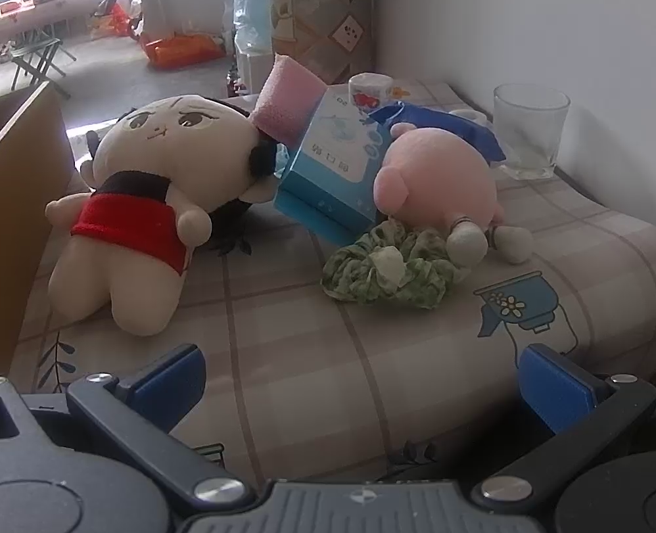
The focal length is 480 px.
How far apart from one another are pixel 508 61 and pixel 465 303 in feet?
1.175

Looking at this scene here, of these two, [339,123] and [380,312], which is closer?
[380,312]

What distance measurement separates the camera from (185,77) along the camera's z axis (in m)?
2.060

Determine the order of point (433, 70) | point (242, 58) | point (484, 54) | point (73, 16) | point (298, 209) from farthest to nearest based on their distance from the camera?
1. point (73, 16)
2. point (242, 58)
3. point (433, 70)
4. point (484, 54)
5. point (298, 209)

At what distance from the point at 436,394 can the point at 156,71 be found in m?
2.357

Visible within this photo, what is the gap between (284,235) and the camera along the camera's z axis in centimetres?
38.6

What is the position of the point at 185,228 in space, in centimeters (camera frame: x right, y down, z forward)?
(-8.8, -2.2, 29.5)

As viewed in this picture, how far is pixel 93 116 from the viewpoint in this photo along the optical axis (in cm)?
178.9

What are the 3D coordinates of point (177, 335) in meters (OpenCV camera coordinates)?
(-0.096, 0.044, 0.301)

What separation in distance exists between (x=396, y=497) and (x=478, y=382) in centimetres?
21.8

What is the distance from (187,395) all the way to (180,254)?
20.1 cm

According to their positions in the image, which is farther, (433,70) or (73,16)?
(73,16)

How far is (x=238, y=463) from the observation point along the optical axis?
237 mm

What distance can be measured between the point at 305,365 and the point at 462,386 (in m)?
0.086

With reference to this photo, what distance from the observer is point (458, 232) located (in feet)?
0.941

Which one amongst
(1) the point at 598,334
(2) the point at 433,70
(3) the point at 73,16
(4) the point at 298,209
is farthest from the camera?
(3) the point at 73,16

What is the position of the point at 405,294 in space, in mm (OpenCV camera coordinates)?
(44, 16, 278)

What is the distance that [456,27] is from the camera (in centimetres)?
60.2

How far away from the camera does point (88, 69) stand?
7.781ft

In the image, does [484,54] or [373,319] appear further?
[484,54]

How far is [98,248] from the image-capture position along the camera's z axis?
0.967 feet

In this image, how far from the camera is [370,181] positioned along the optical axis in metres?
0.349

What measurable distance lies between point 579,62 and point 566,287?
0.800ft
